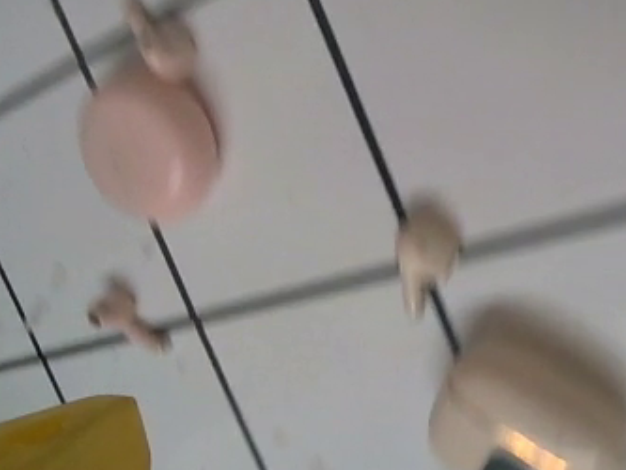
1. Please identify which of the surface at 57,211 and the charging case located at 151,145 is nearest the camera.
charging case located at 151,145
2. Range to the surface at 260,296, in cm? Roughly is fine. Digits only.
26
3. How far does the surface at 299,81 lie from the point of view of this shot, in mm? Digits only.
219
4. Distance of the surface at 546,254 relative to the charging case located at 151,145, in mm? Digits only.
127
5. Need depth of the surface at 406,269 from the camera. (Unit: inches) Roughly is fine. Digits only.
9
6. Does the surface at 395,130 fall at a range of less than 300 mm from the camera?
Yep
